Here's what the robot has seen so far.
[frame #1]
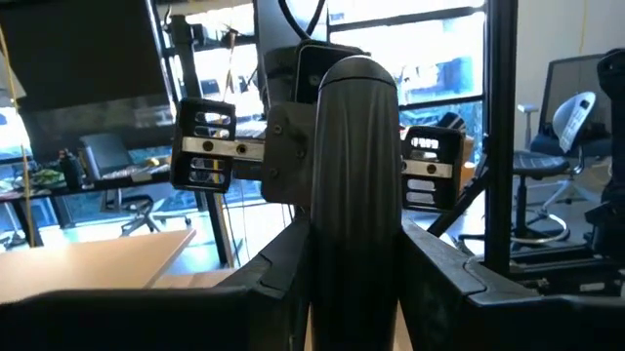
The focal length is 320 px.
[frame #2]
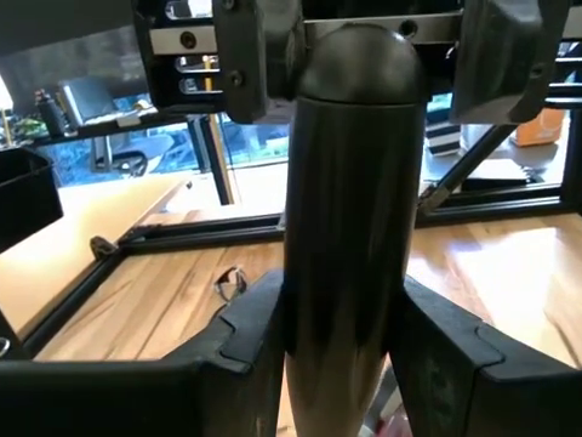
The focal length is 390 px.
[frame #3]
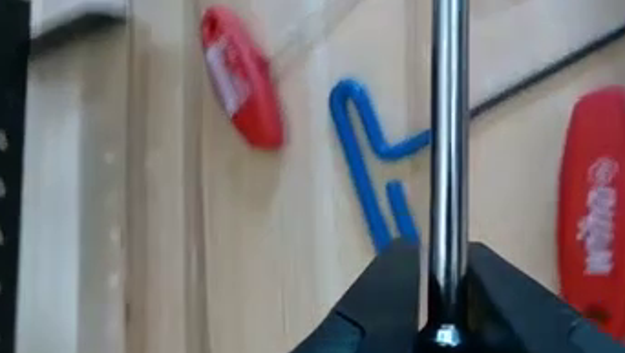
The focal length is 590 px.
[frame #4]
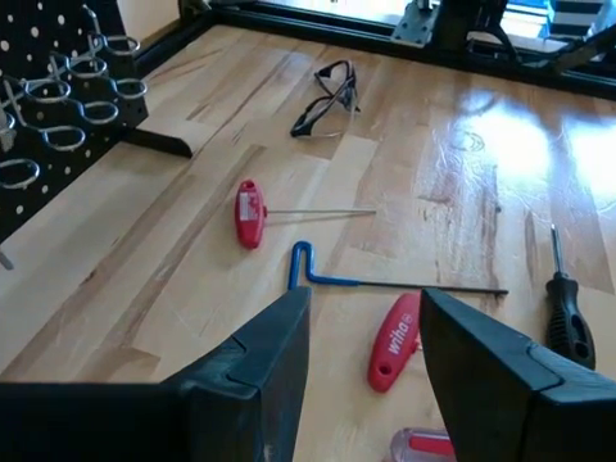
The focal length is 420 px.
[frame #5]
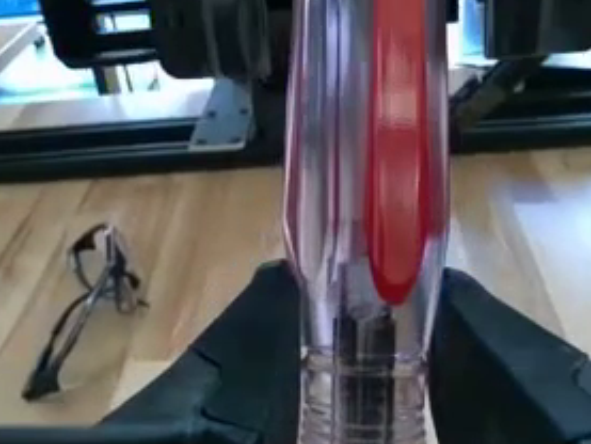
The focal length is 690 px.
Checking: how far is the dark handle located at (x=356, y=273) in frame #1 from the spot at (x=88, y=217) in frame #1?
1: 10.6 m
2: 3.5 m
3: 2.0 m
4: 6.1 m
2
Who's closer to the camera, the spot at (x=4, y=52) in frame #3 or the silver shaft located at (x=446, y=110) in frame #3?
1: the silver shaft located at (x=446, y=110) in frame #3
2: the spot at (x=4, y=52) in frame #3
1
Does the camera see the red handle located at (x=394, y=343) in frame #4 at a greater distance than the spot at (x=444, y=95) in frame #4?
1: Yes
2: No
2
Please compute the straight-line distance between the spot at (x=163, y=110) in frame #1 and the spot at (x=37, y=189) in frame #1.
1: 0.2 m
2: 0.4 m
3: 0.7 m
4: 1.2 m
4
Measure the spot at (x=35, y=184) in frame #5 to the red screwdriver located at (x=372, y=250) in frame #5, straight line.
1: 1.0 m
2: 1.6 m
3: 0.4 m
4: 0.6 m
4
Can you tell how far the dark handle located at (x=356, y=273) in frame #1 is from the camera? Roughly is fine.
0.1 m
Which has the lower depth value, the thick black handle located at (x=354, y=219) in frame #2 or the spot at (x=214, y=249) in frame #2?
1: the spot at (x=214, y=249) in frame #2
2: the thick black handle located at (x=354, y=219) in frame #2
2
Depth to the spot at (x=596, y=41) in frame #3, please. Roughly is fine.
0.2 m
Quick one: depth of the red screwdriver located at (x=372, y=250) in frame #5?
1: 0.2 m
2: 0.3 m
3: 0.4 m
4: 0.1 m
4
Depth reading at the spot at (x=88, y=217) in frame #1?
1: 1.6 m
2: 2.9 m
2
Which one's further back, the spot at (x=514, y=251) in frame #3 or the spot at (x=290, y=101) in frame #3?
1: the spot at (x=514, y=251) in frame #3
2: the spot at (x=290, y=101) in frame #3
2
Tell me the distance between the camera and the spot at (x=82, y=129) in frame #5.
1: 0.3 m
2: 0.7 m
2
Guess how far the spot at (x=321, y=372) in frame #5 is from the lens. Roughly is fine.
0.1 m
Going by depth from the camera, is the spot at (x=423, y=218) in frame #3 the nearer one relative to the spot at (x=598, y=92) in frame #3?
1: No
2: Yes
1
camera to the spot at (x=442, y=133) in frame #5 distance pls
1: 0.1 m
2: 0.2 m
1
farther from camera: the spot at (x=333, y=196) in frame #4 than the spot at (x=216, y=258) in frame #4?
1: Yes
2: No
1
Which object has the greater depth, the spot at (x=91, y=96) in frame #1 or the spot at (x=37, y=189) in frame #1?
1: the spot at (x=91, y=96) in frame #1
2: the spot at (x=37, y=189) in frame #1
1
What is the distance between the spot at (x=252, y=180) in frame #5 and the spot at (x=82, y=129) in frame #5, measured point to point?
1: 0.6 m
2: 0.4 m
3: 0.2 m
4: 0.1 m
3
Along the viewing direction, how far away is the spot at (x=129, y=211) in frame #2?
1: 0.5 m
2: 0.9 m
2
